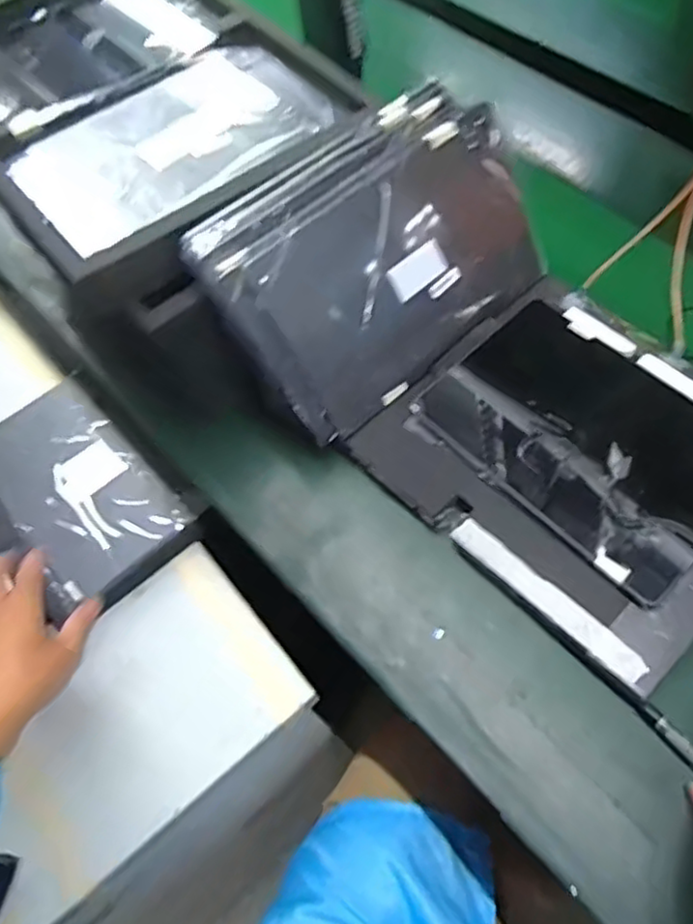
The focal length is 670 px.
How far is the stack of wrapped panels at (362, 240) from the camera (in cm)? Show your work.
Edge pixels: (221, 317), (500, 132)
Real size ≈ 28.0 cm
Size in the image = √((500 - 221)² + (317 - 132)²) = 335 px
Depth = focal length · real size / size in the image = 670 · 28.0 / 335 = 56.0 cm
